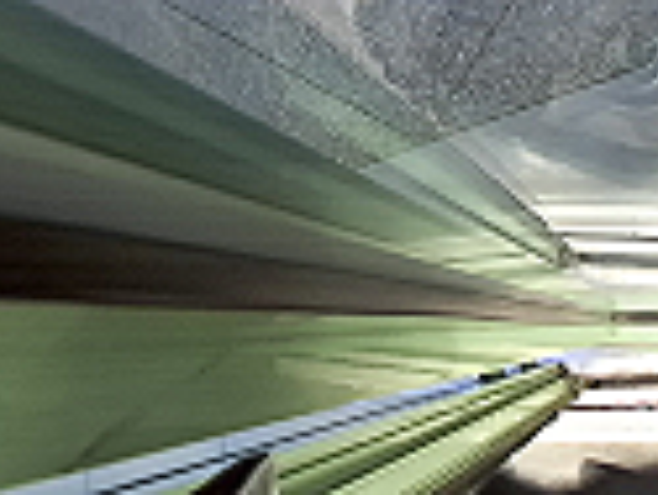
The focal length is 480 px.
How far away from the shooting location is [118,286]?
14.9 cm

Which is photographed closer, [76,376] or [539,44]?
[76,376]

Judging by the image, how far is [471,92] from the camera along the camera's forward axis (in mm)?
1043

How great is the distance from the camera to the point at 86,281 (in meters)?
0.142

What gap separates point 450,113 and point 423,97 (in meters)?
0.076

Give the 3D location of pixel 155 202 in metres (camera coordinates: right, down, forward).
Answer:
(-0.065, -0.017, 0.184)

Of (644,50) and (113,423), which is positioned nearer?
(113,423)

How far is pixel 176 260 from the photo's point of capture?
0.553 feet

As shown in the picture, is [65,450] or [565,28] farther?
[565,28]

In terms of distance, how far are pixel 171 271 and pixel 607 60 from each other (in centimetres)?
98.9

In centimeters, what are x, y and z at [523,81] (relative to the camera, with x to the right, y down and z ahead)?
(41.2, -35.2, 98.0)

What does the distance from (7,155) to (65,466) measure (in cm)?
11.3

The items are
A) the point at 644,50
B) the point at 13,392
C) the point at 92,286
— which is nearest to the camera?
the point at 92,286

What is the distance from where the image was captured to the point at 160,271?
16.1 centimetres

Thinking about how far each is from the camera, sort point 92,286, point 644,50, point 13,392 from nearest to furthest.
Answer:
point 92,286
point 13,392
point 644,50

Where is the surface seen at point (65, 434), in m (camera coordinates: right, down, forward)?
(-0.097, 0.069, 0.183)

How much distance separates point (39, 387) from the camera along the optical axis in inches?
6.90

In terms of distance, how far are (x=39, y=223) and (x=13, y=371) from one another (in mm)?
62

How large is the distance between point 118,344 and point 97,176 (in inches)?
2.62

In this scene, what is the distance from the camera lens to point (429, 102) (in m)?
1.081

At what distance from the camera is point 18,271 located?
0.425 ft

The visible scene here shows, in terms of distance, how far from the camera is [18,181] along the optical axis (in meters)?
0.152

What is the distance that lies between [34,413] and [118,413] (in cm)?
3.2
